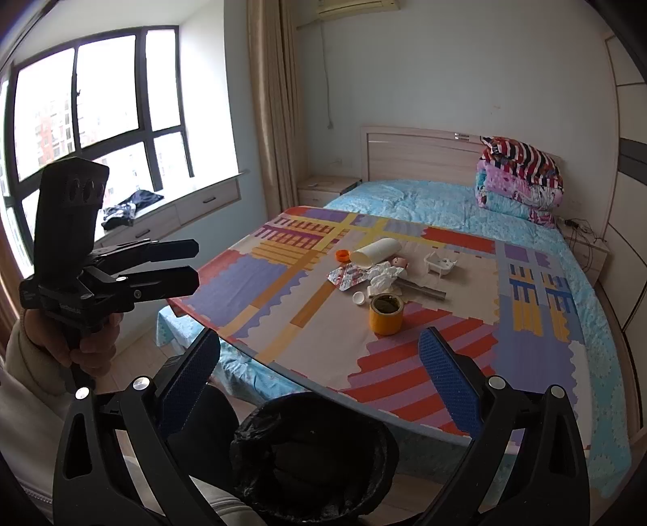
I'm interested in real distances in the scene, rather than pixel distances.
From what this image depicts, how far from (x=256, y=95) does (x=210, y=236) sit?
1.16 m

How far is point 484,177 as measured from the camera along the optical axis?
59.71 inches

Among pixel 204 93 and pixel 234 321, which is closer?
pixel 234 321

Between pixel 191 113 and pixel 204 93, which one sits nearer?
pixel 204 93

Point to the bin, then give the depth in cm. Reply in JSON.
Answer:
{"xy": [311, 452], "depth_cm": 39.2}

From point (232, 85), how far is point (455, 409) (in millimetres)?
2093

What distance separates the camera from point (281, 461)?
37.6 cm

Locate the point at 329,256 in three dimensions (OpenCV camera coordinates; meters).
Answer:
(0.014, -0.017, 0.519)

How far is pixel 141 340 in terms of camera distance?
125.3 cm

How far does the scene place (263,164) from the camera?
1881 millimetres

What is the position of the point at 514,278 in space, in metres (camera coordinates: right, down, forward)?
(0.378, 0.028, 0.382)

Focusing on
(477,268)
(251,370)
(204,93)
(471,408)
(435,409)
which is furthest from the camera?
(204,93)

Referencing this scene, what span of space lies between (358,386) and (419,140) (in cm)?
206.1

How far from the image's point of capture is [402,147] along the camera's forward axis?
189.1cm

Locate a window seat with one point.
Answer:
(170,211)

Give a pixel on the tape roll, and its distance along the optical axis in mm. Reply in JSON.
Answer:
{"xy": [385, 313], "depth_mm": 316}

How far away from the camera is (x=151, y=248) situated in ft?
0.63

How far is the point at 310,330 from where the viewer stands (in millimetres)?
356

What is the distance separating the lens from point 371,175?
2.18 metres

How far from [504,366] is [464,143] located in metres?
1.94
